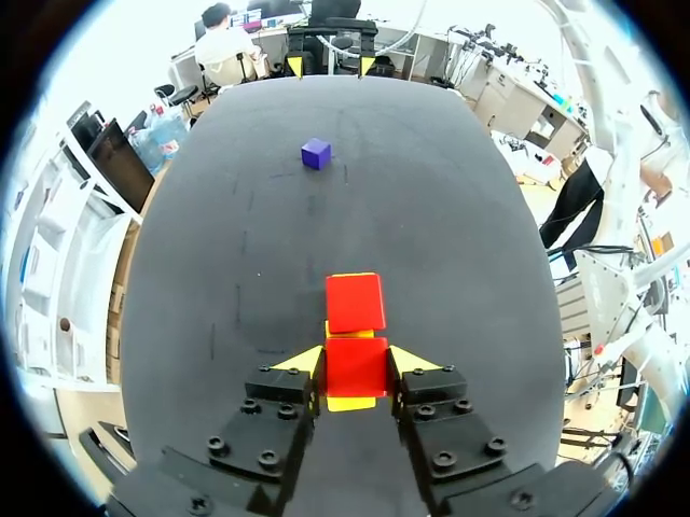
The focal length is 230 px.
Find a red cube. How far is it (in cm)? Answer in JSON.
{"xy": [353, 295], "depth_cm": 12.0}
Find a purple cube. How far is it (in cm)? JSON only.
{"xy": [317, 150], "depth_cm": 28.0}
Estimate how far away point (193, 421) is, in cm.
16.3
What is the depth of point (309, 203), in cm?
28.2
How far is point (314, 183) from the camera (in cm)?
29.5
